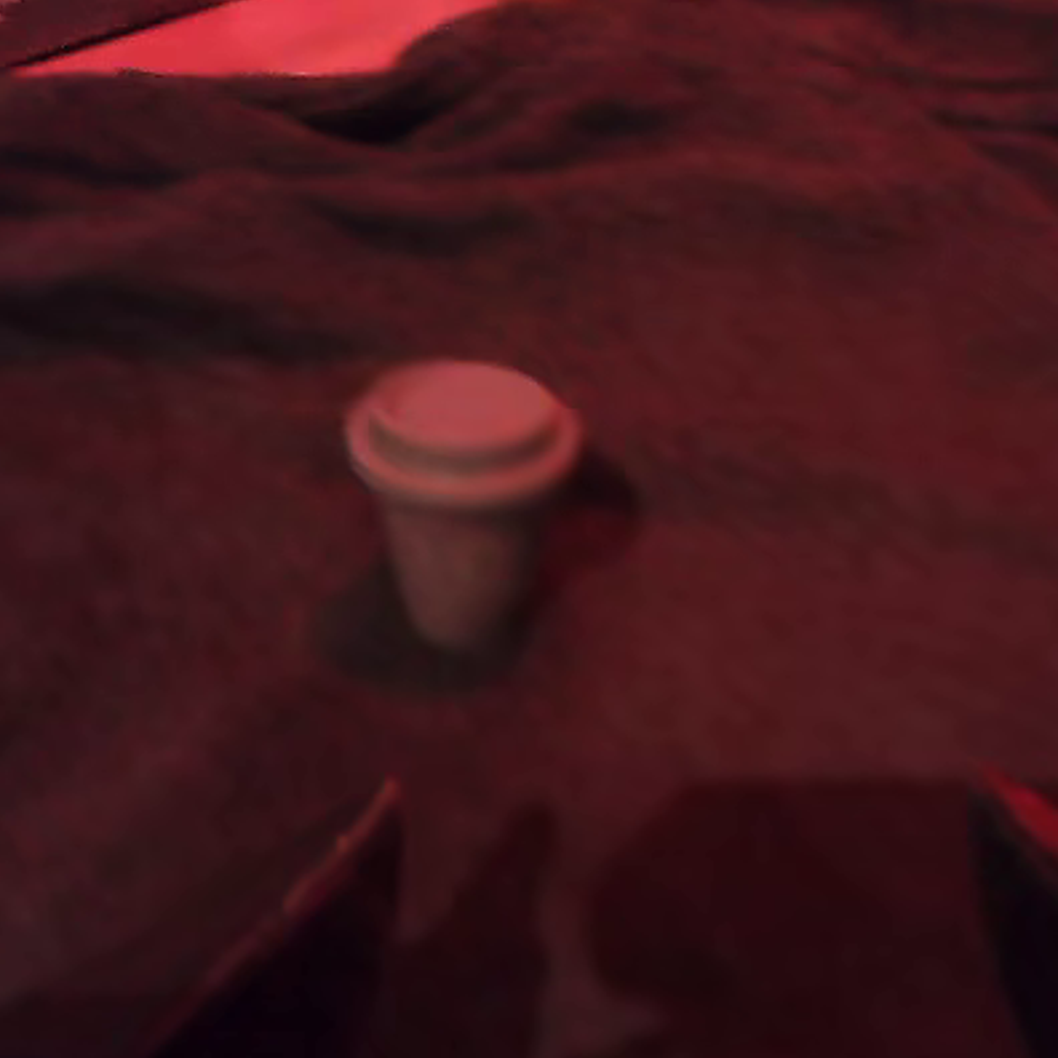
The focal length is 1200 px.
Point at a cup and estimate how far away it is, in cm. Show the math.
Position in the image: (460, 444)
Endpoints: (403, 596), (489, 365)
Apparent size = sqrt((489 - 403)**2 + (596 - 365)**2) = 246 px
Physical size ~ 4.0 cm
Distance from the camera = focal length * physical size / apparent size = 1200 * 4.0 / 246 = 19.5 cm
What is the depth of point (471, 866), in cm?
17.2
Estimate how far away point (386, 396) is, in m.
0.190
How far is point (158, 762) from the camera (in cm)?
18.3
